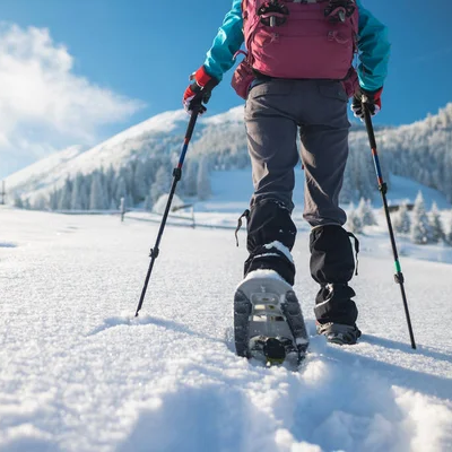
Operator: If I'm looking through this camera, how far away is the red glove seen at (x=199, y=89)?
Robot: Roughly 1.86 m
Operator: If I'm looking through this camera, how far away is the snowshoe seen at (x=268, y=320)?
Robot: Roughly 1.35 m
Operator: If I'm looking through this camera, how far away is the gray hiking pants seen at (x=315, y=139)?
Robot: Roughly 1.80 m
